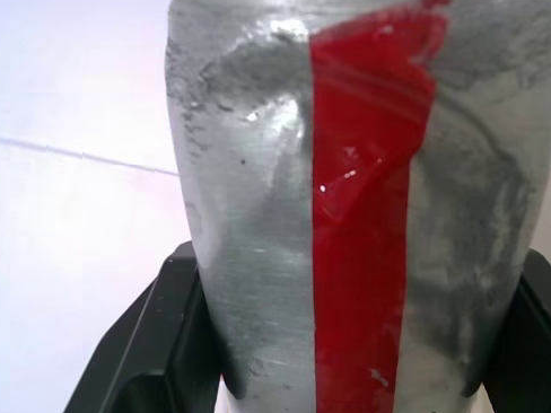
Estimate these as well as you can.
* **camera depth of the spot at pixel [401, 260]:** 5.6 cm.
* **depth to the spot at pixel [426, 378]:** 6.5 cm.
* **camera-to-spot at pixel [250, 295] distance:** 6.3 cm.
* **the spot at pixel [498, 256] distance from viewpoint:** 5.9 cm.
* **camera depth of the spot at pixel [431, 412]:** 6.9 cm.
